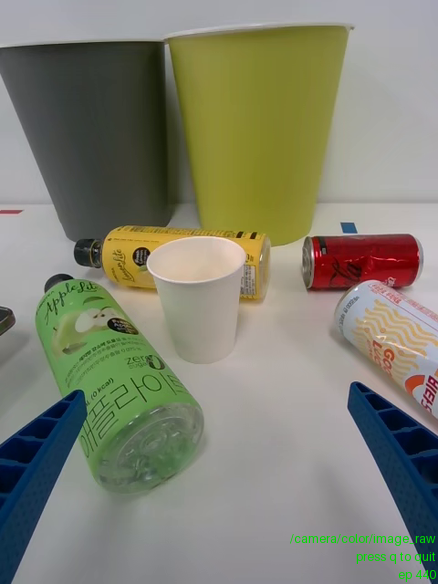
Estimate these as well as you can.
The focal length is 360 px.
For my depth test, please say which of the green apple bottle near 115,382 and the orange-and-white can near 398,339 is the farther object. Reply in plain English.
The more distant is the orange-and-white can.
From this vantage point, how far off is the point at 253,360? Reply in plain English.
It's about 0.284 m away.
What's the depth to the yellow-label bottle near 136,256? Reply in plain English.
Looks like 0.347 m.
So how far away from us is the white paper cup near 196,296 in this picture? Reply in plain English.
It's about 0.238 m away.
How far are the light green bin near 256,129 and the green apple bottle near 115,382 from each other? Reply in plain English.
Approximately 0.302 m.
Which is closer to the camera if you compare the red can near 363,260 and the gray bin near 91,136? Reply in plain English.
I'd say the red can.
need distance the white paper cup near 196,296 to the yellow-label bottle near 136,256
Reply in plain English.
I get 0.132 m.
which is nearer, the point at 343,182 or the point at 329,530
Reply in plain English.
It looks like the point at 329,530 is nearer.
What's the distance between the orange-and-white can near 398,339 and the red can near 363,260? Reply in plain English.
Approximately 0.118 m.
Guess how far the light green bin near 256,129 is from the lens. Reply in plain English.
It's roughly 0.373 m from the lens.
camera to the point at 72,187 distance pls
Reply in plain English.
0.440 m.
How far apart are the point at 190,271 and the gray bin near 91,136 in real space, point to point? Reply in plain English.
~0.228 m
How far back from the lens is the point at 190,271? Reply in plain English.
Looks like 0.290 m.
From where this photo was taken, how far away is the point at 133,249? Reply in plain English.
It's roughly 0.347 m from the lens.
